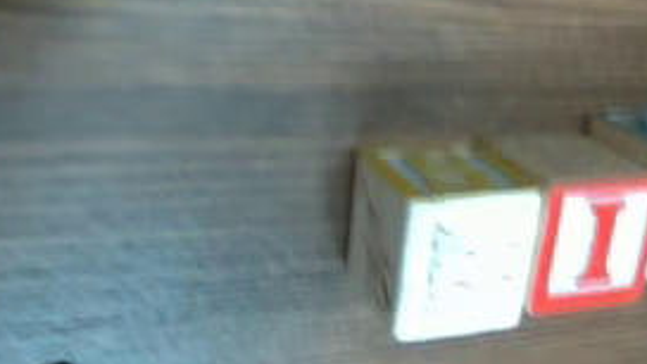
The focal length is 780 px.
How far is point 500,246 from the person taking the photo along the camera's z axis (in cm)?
15.2

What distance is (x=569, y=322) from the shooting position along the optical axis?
20.9cm

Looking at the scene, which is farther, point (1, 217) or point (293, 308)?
point (293, 308)

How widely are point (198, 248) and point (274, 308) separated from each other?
2.4cm

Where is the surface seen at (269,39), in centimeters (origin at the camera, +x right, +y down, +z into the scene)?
(-1.0, -2.8, 15.2)

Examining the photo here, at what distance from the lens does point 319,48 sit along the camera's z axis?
0.156m

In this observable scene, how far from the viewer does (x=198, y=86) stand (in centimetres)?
15.2

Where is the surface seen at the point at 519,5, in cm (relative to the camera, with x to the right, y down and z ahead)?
(4.3, -3.9, 16.7)

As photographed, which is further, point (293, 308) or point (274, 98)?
point (293, 308)

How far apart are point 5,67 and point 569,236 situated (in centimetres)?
11.3

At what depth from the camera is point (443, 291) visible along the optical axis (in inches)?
5.99

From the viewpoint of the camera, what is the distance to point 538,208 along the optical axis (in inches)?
5.97

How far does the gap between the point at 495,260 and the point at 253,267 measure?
0.173 feet

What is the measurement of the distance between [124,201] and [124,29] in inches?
1.36

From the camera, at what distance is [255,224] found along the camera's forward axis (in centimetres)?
16.8

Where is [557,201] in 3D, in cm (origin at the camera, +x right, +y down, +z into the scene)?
(4.7, 0.4, 15.2)

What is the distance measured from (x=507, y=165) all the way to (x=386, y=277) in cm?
3.6

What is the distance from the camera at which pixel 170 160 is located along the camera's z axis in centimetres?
15.6

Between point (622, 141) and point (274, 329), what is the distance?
3.54 inches

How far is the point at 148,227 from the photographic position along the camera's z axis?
160 millimetres
